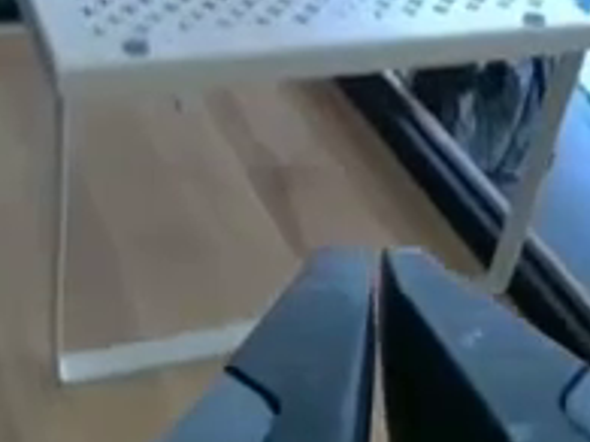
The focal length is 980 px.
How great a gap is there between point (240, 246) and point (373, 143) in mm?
134

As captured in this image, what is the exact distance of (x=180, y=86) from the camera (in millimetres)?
340

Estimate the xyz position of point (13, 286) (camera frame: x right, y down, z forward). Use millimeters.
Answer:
(-130, 29, 458)

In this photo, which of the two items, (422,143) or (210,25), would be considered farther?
(422,143)

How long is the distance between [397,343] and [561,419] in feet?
0.082

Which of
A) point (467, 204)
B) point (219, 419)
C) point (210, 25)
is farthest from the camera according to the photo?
point (467, 204)

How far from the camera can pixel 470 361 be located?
0.252ft

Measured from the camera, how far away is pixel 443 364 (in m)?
0.079

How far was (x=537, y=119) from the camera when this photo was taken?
44.6 centimetres

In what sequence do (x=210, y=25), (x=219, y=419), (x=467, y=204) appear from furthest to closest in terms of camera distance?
1. (x=467, y=204)
2. (x=210, y=25)
3. (x=219, y=419)

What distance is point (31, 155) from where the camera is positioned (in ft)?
1.760

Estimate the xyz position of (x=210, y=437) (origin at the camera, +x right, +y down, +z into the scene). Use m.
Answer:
(-0.006, 0.014, 0.066)

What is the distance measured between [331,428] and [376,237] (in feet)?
1.504

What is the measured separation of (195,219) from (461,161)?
0.159m

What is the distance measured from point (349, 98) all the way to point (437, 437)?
0.560 m

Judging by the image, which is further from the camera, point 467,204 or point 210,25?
point 467,204

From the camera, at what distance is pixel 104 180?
1.734 ft

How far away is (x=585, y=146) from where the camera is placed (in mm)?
2309

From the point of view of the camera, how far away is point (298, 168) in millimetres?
564

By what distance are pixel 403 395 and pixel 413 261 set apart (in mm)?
14

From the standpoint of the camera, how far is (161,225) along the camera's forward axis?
0.506 metres

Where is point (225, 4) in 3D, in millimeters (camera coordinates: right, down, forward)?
(-27, -84, 376)
